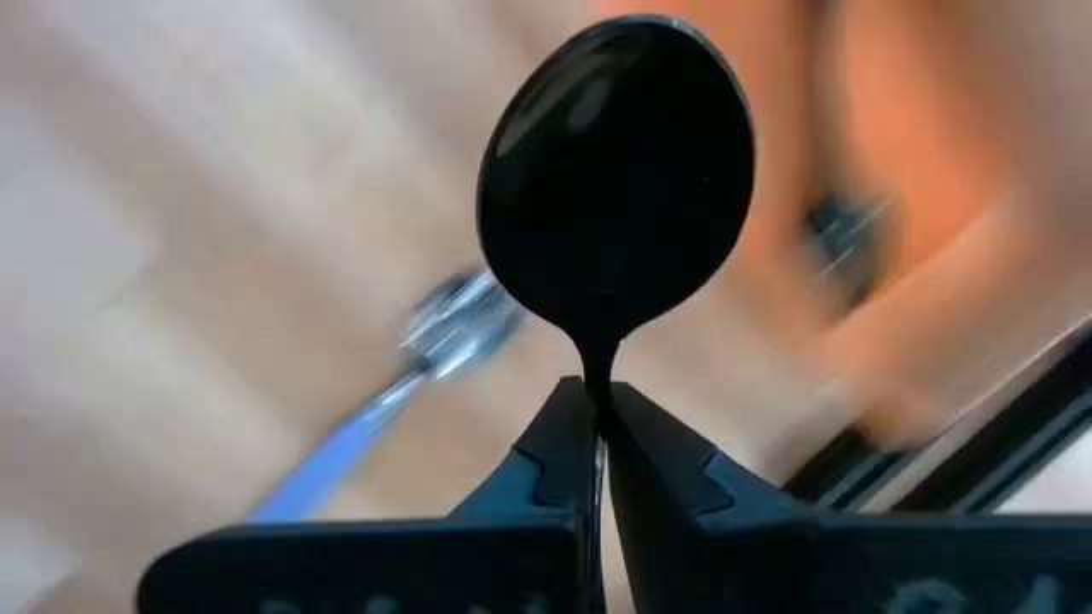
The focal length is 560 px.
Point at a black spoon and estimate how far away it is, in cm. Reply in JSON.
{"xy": [615, 162], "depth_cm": 8.7}
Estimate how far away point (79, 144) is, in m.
0.184
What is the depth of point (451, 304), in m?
0.214
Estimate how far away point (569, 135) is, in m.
0.084
